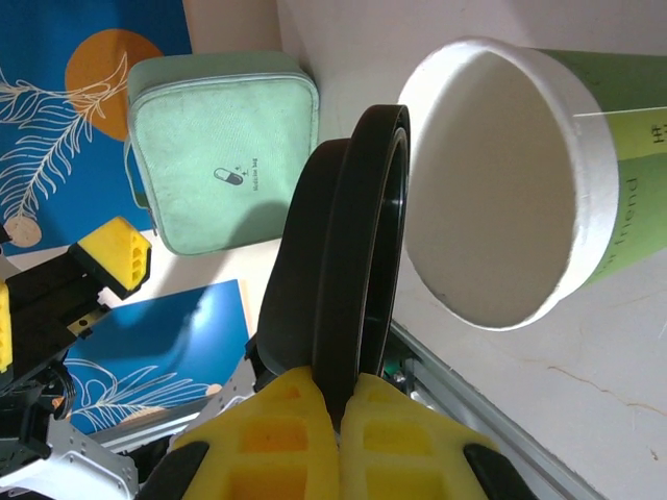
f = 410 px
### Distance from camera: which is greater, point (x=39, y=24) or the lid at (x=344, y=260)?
Point (x=39, y=24).

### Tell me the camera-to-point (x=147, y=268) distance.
Roughly 34.7 cm.

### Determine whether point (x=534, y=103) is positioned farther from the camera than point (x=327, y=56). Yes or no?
No.

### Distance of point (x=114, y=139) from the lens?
Roughly 63.7 cm.

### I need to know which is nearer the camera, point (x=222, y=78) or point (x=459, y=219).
Point (x=459, y=219).

